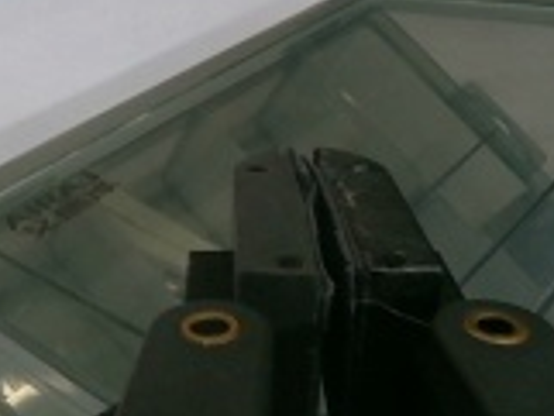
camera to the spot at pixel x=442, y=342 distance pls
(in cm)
Approximately 7.2 cm.

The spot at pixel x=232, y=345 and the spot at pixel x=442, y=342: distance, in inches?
Approximately 0.8 in.

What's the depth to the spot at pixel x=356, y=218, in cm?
Approximately 9.2 cm.

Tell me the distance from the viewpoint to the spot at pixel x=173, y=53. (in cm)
Approximately 28.9 cm.

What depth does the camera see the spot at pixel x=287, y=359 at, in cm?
Approximately 8.1 cm.

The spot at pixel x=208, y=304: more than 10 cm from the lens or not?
No.

